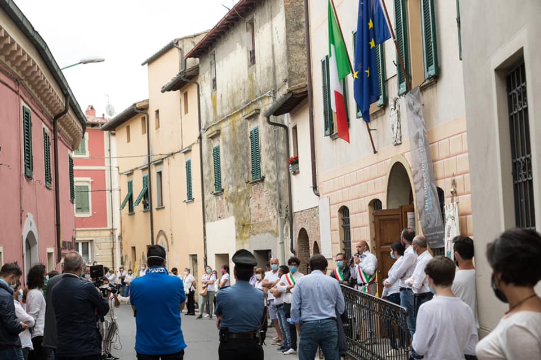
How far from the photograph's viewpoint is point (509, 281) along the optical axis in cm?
359

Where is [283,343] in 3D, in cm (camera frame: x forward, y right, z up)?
(1764, 26, -335)

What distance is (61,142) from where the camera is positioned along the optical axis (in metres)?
27.5

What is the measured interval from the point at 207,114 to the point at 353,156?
15.1 metres

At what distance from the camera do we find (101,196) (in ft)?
177

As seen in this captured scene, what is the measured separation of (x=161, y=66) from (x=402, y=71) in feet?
82.6

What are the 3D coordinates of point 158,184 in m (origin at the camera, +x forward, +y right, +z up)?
(40.22, -5.22, -0.20)

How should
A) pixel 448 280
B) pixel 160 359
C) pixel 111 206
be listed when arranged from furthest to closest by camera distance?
pixel 111 206 > pixel 160 359 > pixel 448 280

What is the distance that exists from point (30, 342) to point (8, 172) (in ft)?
20.9

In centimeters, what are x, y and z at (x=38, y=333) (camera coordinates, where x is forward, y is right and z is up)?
(1145, -308, -203)

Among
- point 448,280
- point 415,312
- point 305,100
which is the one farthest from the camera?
point 305,100

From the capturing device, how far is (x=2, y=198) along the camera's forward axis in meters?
16.2

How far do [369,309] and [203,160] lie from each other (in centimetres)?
2108

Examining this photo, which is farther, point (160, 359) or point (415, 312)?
point (415, 312)

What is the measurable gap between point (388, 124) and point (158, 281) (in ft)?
28.4

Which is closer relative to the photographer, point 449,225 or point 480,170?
point 480,170

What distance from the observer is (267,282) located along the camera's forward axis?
18594 mm

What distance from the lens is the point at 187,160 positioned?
117 ft

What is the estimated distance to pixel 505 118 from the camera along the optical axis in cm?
892

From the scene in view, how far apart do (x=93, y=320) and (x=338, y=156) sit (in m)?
11.3

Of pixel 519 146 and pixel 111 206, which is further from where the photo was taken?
pixel 111 206

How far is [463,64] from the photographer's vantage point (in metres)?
10.3

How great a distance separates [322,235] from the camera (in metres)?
21.1
